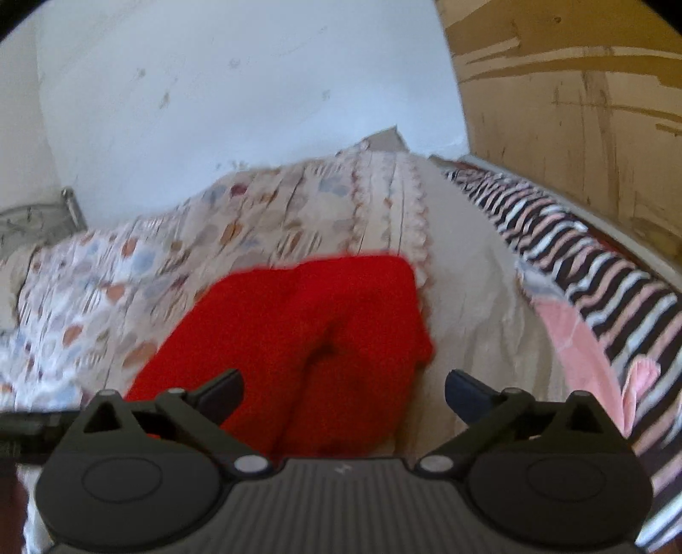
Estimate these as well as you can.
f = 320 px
Q: Tell me which of the surface at column 458, row 460 and the surface at column 327, row 206 is more distant from the lens. Answer in a sentence.
A: As for the surface at column 458, row 460 and the surface at column 327, row 206, the farther away is the surface at column 327, row 206.
Q: Tell me which of the surface at column 119, row 171 and the surface at column 567, row 74 is more distant from the lens. Answer in a sentence.
A: As for the surface at column 119, row 171 and the surface at column 567, row 74, the farther away is the surface at column 119, row 171.
Q: Tell me which of the surface at column 191, row 414 and the surface at column 479, row 275 is more distant from the lens. Answer in a sentence.
A: As for the surface at column 191, row 414 and the surface at column 479, row 275, the farther away is the surface at column 479, row 275.
Q: Tell me the distance from the viewpoint to the surface at column 514, row 244. Use meters. Answer in a sentence.
A: The camera is separated from the surface at column 514, row 244 by 0.461 m.
Q: how far away is the surface at column 479, row 275 from the surface at column 514, row 244
Use meters. Answer in a sentence.
A: The 3D distance between the surface at column 514, row 244 and the surface at column 479, row 275 comes to 0.174 m.
